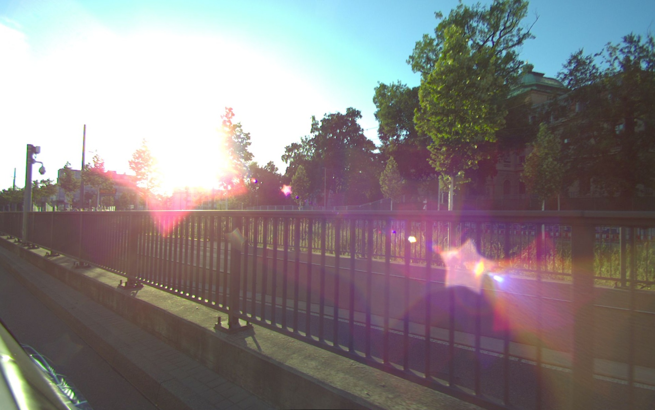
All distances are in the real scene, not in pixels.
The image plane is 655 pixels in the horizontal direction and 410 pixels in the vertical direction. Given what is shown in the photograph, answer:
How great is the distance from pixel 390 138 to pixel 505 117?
3279 centimetres

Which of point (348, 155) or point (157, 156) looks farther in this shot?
point (348, 155)

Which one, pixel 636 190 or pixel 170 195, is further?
pixel 170 195

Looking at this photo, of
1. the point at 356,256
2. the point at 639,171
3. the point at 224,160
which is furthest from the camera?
the point at 639,171

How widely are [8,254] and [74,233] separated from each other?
6.36 metres

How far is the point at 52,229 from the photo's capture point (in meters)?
7.90

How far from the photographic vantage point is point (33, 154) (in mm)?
10594

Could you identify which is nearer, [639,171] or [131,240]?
[131,240]

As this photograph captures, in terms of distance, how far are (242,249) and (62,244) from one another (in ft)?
16.9

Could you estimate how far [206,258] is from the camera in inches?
512

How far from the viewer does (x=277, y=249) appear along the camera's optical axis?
10.5 m

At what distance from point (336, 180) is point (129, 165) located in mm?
45466

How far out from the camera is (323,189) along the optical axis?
57.3 metres

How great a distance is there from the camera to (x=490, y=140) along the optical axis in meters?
8.38

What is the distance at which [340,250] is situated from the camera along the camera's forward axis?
1006 centimetres

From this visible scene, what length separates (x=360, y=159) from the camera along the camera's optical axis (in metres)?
59.4

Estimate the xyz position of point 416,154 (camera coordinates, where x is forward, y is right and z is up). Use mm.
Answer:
(39251, 10872, 5469)

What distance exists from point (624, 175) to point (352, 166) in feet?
124

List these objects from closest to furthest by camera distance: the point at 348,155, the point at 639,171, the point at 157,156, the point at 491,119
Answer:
the point at 491,119, the point at 157,156, the point at 639,171, the point at 348,155

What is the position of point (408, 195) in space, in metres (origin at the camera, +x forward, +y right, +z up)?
(47.83, 12.07, 1.08)

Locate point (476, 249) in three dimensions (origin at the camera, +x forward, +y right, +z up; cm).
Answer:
(949, 430, -123)

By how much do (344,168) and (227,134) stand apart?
4453 centimetres

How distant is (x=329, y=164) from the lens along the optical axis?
5726cm
